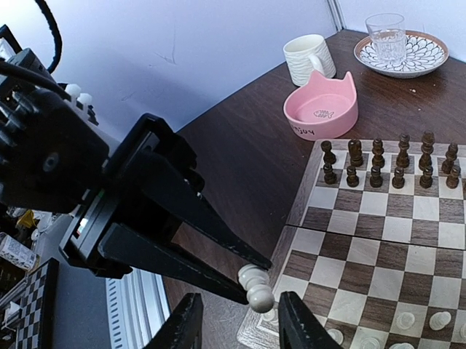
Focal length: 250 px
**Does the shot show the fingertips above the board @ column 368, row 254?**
No.

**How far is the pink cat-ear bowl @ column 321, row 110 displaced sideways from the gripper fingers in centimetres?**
The left/right gap between the gripper fingers and the pink cat-ear bowl @ column 321, row 110 measures 14.6 centimetres to the right.

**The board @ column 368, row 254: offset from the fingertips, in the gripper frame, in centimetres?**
In the end effector's own frame, reaching the board @ column 368, row 254 takes a move of 12.8 centimetres to the right, 7.3 centimetres down and 10.0 centimetres forward.

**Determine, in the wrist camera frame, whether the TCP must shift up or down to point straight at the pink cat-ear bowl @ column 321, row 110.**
In image space, the end effector points at the pink cat-ear bowl @ column 321, row 110 after moving up.

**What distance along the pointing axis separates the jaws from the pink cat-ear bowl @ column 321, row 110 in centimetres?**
Depth-wise, along the approach, the pink cat-ear bowl @ column 321, row 110 lies in front of the fingers by 35.5 centimetres.

